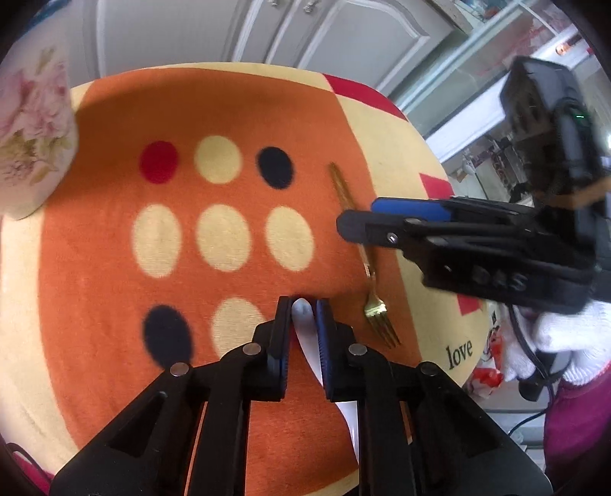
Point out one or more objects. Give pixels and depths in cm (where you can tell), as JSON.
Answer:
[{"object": "fork", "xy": [376, 305], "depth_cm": 15.3}, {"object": "holder", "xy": [31, 141]}, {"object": "slim white utensil handle", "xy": [307, 343], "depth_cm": 12.2}]

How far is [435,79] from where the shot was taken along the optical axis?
0.500 metres

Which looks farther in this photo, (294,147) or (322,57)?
(322,57)

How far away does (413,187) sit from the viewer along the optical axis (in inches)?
8.74

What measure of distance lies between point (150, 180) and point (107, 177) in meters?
0.032

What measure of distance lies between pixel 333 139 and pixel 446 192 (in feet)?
0.559

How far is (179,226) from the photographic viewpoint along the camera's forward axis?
119mm

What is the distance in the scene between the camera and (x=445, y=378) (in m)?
0.061

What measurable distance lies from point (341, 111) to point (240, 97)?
0.106m

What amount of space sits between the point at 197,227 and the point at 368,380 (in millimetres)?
113

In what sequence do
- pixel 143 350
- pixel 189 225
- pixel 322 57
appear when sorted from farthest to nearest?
pixel 322 57, pixel 189 225, pixel 143 350

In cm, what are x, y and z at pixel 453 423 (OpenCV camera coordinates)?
(4.3, 4.9, 4.2)

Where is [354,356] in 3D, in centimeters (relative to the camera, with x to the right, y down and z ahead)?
(1.8, 3.8, 7.6)

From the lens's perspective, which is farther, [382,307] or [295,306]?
[382,307]

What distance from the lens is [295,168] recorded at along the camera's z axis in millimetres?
163

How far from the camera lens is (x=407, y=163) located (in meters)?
0.233

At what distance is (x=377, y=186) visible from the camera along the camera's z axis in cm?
19.5

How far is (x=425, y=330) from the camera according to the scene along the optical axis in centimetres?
17.1
